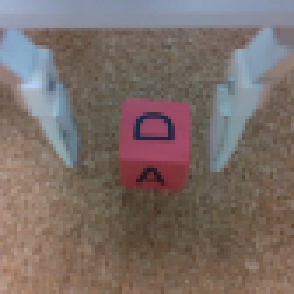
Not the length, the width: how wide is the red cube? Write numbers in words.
Three centimetres.
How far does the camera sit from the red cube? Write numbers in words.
Eighteen centimetres.
